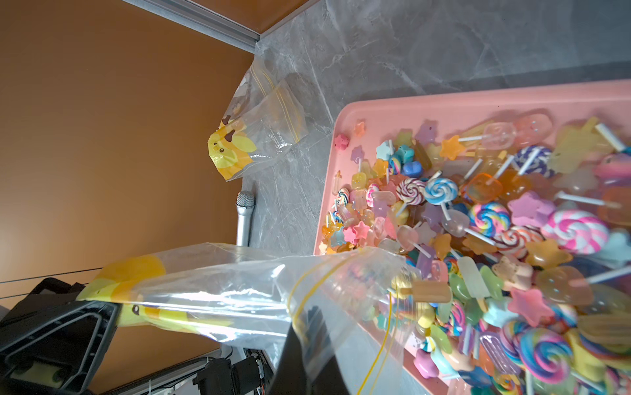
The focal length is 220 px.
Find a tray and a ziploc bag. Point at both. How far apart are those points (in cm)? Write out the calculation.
Tray: at (395, 110), depth ≈ 26.8 cm
Ziploc bag: at (261, 126), depth ≈ 39.9 cm
Gap across the image ≈ 19.1 cm
Depth gap = 39.9 − 26.8 = 13.1 cm
Total distance = √(gap across the image² + depth gap²) = √(19.1² + 13.1²) = 23.2 cm
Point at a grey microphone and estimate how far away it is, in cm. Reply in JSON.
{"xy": [246, 202], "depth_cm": 57.0}
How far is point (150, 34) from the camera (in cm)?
52.8
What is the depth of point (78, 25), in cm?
46.0
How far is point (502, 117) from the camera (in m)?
0.187
